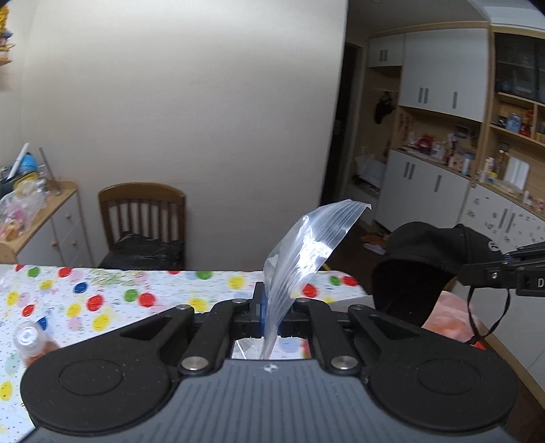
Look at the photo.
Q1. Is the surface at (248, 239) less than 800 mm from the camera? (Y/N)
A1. N

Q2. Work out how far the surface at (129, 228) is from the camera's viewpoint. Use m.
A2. 1.123 m

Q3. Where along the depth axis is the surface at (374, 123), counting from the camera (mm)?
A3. 2774 mm

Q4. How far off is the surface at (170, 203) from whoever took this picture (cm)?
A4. 110.0 cm

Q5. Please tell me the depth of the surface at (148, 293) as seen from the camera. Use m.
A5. 0.509 m

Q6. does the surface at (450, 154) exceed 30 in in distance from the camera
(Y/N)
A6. Y

